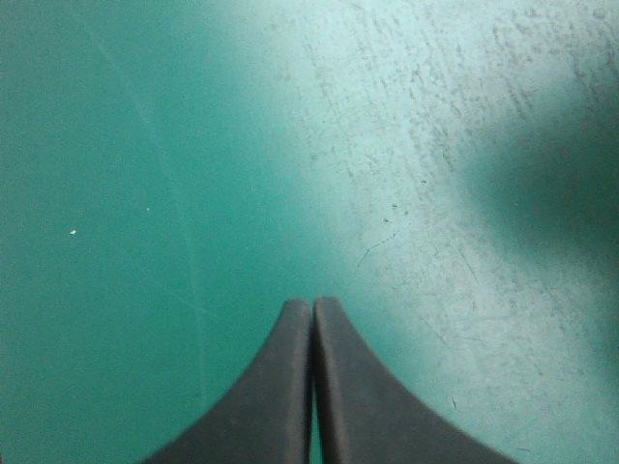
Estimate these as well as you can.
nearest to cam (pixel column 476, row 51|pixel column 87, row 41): pixel column 476, row 51
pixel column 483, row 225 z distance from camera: 360 mm
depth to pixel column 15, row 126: 449 mm
